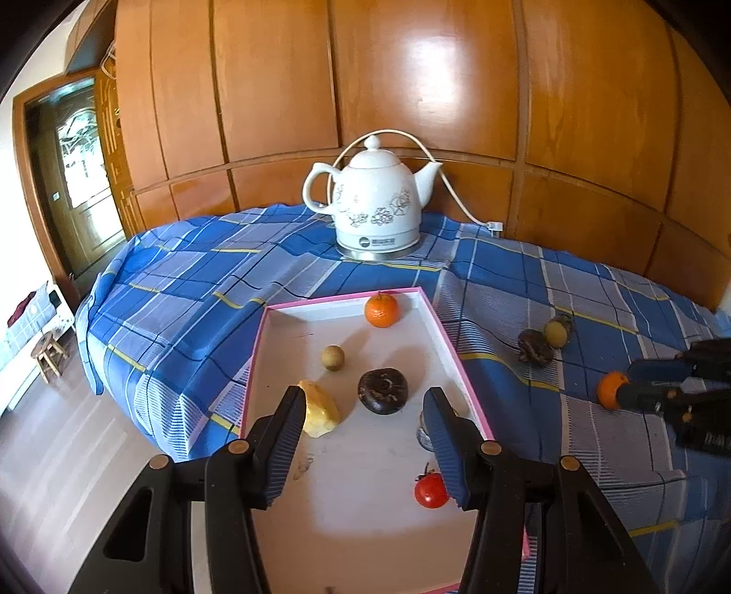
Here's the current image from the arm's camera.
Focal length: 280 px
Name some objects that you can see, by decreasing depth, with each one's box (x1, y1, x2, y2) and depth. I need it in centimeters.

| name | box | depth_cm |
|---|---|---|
| white ceramic electric kettle | [302, 135, 442, 260] | 39.5 |
| yellow food piece | [544, 320, 568, 349] | 27.3 |
| small brown ball | [321, 345, 345, 371] | 26.7 |
| dark brown mushroom | [518, 329, 554, 367] | 24.9 |
| dark brown mushroom | [358, 368, 408, 415] | 22.4 |
| yellow food piece | [298, 380, 341, 438] | 21.1 |
| silver round object | [416, 426, 434, 452] | 20.2 |
| white tray | [241, 288, 493, 594] | 16.5 |
| red tomato | [414, 472, 449, 509] | 15.8 |

